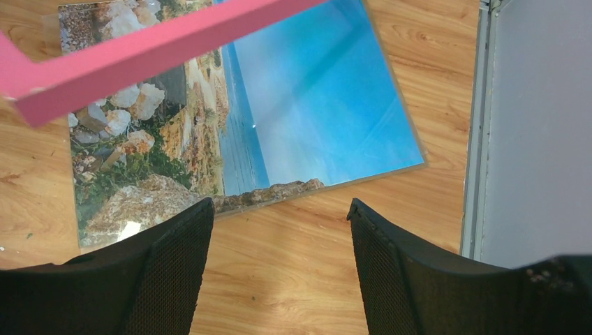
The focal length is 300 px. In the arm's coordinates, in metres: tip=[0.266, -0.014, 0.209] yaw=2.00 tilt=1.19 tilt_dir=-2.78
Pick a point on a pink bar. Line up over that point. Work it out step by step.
Pink bar: at (52, 86)
Where the gripper would land: (259, 238)
Gap right in the picture ~ -0.116 m
Gap up in the picture ~ 0.055 m
Picture right, in the arm's axes = (cos(yaw), sin(yaw)) = (cos(2.00), sin(2.00)) = (-0.416, 0.909)
Picture up, in the arm's axes = (-sin(yaw), cos(yaw)) = (-0.909, -0.416)
Move = gap right * picture right + gap up * picture up = -0.116 * (-0.416, 0.909) + 0.055 * (-0.909, -0.416) = (-0.002, -0.128) m
Target = tip + move = (0.266, -0.014) + (-0.002, -0.128) = (0.264, -0.142) m
Distance to move = sqrt((-0.002)**2 + (-0.128)**2) = 0.128 m
Lined up before the move (within 0.02 m)? 0.128 >= 0.02, so no
